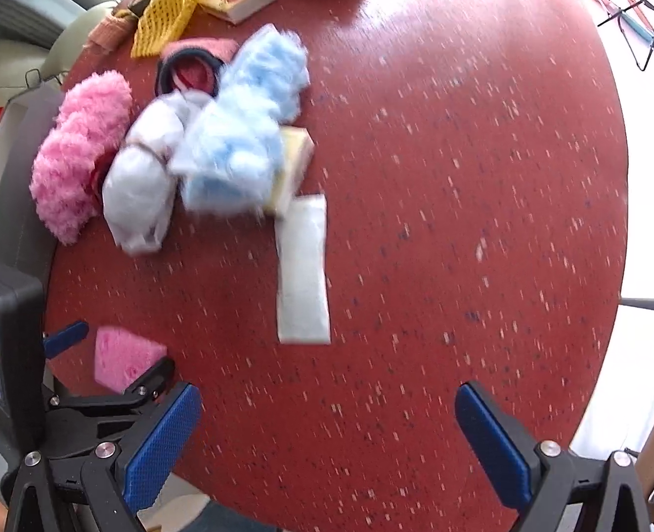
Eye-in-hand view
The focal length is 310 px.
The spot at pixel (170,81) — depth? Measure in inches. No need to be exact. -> 7 in
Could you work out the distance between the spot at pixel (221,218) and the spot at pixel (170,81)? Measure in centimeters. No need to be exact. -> 13 cm
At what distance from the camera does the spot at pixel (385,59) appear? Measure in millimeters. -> 191 mm
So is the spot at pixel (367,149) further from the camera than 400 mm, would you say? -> nope
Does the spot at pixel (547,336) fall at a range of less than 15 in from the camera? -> yep
